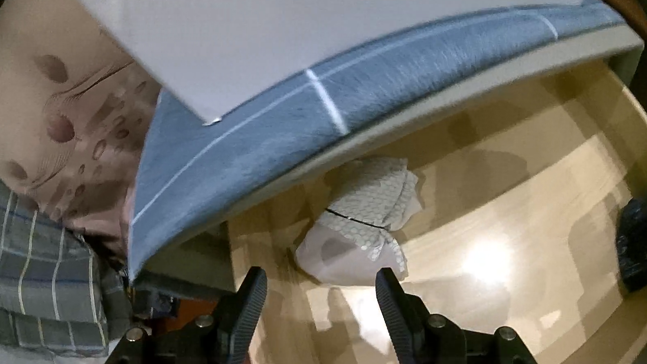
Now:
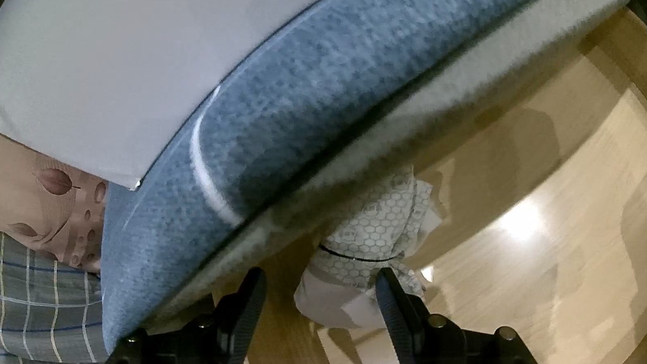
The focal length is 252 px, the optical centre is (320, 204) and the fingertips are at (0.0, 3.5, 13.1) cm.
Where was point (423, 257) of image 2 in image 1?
[405, 233]
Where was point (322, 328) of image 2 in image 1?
[313, 287]
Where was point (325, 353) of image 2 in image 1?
[312, 315]
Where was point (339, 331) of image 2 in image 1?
[327, 292]
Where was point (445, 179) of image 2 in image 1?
[427, 180]
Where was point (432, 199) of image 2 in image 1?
[416, 190]
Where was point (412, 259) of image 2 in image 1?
[397, 233]
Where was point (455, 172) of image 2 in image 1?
[435, 176]
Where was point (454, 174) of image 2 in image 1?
[434, 177]
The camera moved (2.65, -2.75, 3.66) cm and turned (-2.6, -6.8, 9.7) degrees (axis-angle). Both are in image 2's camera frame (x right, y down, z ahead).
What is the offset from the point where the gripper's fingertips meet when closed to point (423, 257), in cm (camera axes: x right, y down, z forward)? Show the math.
Match in image 1: (405, 233)
Lens distortion: small
Without the rotation = (405, 233) rotated by (2.6, 6.8, -9.7) degrees = (442, 205)
Shift in y = 205 - 257 = -52 px
Pixels from centre = 205 - 204 = 1 px
Depth = (focal length * move down - pixels from centre * move ahead) / shift = (252 * (-2.75) - 1 * 3.66) / (-52) = (-693 - 3.66) / (-52) = -696.66 / (-52) = 13.4 cm
Right of the camera: about 5.9 cm
Down from the camera: about 3.1 cm
From the fingertips = (right, down, depth) - fingertips = (5.9, 3.1, 13.4) - (0.0, 3.5, 13.1) = (5.9, -0.4, 0.3) cm
Between the fingers? no
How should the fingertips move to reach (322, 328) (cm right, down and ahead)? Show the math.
Match in image 1: (313, 287)
Lens distortion: too large to triangulate
Estimated depth: about 15.1 cm
Right of the camera: about 0.1 cm
Down from the camera: about 8.1 cm
From the fingertips = (right, down, depth) - fingertips = (0.1, 8.1, 15.1) - (0.0, 3.5, 13.1) = (0.1, 4.6, 2.0) cm
Between the fingers? no
